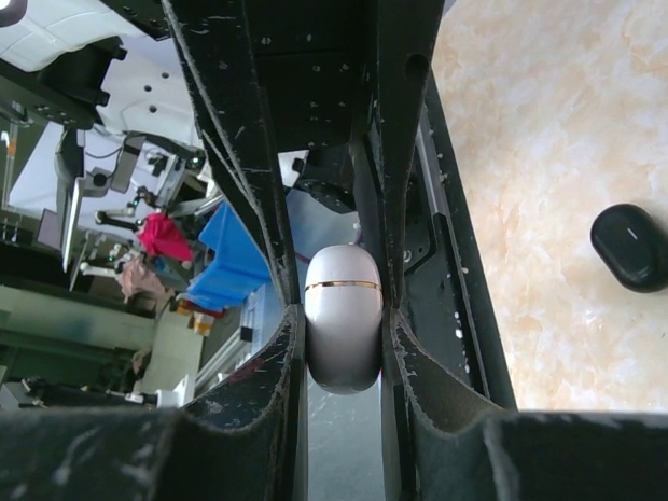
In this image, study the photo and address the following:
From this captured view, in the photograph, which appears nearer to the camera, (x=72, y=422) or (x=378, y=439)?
(x=72, y=422)

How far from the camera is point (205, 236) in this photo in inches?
40.63

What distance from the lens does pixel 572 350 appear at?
319 mm

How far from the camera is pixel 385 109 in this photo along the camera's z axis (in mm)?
142

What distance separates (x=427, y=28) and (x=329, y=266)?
0.075 m

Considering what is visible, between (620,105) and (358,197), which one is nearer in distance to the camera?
(358,197)

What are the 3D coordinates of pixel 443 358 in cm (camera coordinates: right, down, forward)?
(10.3, 10.1, 43.1)

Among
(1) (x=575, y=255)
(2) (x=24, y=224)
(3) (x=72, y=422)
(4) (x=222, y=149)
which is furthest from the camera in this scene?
(2) (x=24, y=224)

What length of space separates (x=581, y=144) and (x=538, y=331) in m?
0.155

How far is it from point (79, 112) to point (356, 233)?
35.9 cm

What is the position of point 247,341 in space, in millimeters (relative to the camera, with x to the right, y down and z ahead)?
(-162, 171, 890)

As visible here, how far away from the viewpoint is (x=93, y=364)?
5.207 m

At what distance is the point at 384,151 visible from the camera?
0.145 metres

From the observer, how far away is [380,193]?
0.153 meters

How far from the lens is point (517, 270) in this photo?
38.6 centimetres

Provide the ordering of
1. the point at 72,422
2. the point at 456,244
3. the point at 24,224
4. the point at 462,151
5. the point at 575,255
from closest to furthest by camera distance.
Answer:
the point at 72,422 → the point at 575,255 → the point at 456,244 → the point at 462,151 → the point at 24,224

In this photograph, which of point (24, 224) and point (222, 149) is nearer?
point (222, 149)

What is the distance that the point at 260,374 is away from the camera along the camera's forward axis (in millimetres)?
91

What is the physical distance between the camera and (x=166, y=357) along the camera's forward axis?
4826 millimetres

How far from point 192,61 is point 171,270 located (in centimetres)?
313.7

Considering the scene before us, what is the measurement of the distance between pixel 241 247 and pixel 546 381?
0.651m

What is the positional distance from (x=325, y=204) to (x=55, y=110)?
10.41 inches

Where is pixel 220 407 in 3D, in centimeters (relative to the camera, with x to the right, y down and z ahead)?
(-1.8, 2.5, 7.4)
